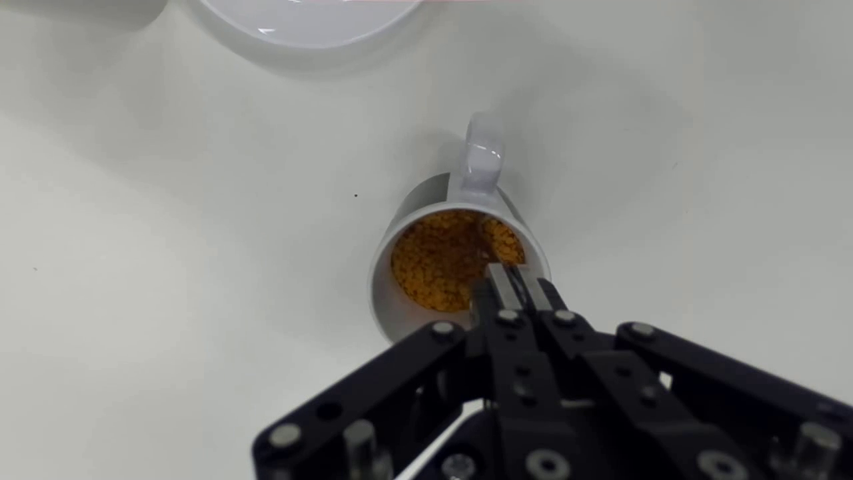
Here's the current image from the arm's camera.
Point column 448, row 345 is twenty centimetres above the tabletop.
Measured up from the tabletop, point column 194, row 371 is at zero centimetres.
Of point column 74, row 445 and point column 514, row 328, point column 74, row 445 is lower.
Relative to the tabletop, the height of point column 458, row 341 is twenty centimetres.
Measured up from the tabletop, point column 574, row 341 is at nineteen centimetres.
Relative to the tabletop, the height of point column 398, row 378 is twenty-one centimetres.
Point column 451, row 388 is twenty centimetres above the tabletop.
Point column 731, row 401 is twenty-one centimetres above the tabletop.
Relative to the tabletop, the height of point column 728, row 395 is twenty-one centimetres.
